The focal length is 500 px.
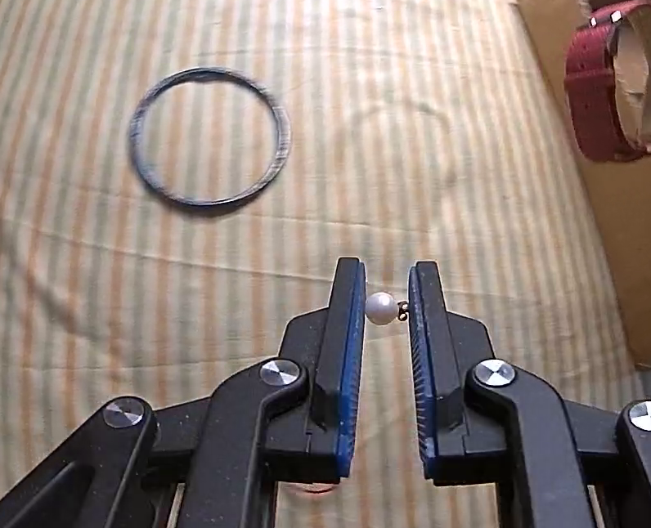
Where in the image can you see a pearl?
[379,308]

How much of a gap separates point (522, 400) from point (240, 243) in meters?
0.148

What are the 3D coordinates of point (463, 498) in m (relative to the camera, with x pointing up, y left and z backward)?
(-0.104, -0.055, -0.196)

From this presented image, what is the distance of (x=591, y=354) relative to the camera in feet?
0.747

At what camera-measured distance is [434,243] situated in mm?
225

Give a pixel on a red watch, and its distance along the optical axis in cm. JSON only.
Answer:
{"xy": [607, 90], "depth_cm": 13.4}

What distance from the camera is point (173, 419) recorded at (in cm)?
8.3

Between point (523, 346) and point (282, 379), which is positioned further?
point (523, 346)

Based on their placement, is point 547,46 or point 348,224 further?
point 547,46

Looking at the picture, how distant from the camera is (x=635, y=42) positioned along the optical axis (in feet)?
0.503

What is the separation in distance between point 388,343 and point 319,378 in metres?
0.125

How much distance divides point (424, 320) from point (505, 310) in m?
0.138

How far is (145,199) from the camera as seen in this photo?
20.0 cm

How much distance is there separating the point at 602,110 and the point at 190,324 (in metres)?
0.167

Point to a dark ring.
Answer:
[210,143]

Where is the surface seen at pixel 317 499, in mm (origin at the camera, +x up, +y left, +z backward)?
(-95, 5, -186)

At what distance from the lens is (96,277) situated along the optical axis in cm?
18.7

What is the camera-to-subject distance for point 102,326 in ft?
0.603

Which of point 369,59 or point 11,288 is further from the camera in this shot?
point 369,59

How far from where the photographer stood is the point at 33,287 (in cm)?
17.9
